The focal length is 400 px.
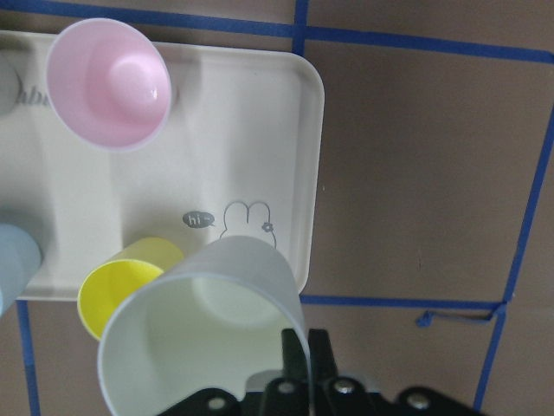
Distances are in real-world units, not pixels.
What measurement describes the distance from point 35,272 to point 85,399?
159 mm

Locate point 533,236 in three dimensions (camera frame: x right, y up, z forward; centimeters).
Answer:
(25.6, -2.9, 40.4)

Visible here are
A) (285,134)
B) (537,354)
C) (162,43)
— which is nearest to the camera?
(162,43)

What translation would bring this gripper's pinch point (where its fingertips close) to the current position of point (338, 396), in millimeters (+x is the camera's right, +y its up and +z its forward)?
(4, 7, -51)

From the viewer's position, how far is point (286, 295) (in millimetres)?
153

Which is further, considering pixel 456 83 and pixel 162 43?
pixel 456 83

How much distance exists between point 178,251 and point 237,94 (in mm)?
150

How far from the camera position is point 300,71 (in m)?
0.340

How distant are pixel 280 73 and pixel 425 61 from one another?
127 millimetres

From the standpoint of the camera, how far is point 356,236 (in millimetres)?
391

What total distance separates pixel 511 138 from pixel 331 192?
0.176 metres

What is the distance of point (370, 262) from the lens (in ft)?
1.311

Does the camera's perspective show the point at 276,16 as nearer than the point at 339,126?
Yes

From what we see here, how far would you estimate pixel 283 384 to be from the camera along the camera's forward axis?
0.376 ft

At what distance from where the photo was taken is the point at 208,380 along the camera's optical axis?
179 millimetres

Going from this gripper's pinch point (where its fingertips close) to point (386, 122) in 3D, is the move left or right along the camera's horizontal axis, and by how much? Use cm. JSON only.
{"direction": "right", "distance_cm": 8.4}

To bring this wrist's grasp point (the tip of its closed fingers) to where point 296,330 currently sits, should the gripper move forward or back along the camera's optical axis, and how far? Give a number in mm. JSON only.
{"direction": "back", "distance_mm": 21}

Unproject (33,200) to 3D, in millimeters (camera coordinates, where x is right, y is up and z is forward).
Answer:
(-218, 6, 352)

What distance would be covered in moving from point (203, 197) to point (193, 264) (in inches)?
8.61

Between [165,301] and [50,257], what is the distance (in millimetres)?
237

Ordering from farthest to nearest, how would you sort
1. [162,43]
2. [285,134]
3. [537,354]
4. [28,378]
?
1. [537,354]
2. [28,378]
3. [285,134]
4. [162,43]

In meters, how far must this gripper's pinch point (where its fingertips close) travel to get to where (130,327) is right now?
0.073

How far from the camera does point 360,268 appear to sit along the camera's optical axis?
15.78 inches

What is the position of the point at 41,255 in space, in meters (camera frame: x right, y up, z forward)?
(-0.216, -0.043, 0.360)

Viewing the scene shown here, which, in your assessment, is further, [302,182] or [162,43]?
[302,182]

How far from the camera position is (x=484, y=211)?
1.293 ft

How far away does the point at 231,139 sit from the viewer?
1.161ft
